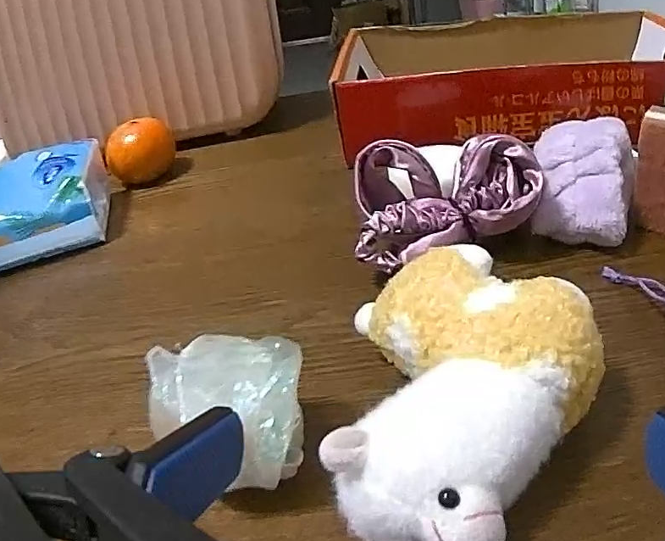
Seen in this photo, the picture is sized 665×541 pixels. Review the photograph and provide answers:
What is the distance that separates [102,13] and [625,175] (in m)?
0.479

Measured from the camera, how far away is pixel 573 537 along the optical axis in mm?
198

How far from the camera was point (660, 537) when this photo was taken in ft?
0.616

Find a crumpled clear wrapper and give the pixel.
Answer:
(233,393)

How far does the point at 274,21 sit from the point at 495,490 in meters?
0.522

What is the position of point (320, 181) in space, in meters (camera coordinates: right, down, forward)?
(-0.010, -0.069, 0.493)

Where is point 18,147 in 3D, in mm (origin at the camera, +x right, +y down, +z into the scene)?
(-337, -125, 604)

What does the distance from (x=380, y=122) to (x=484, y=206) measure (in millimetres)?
165

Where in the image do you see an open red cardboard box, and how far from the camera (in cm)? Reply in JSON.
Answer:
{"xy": [526, 88], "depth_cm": 45.0}

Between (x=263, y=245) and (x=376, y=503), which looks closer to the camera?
(x=376, y=503)

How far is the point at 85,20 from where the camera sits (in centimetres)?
54.2

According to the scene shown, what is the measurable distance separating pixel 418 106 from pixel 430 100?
1.1cm

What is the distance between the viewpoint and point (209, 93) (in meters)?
0.586

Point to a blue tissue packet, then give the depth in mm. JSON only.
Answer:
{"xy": [17, 208], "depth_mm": 435}

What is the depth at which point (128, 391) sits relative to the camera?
12.36 inches

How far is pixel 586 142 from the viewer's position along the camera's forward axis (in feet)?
1.131

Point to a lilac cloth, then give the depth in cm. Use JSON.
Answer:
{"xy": [582, 182], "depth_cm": 34.0}

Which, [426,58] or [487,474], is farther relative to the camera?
[426,58]

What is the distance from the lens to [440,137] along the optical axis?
48.0 centimetres

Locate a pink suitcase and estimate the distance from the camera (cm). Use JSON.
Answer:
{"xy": [129, 19], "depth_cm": 54.5}

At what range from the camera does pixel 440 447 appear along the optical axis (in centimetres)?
19.3

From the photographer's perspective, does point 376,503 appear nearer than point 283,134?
Yes
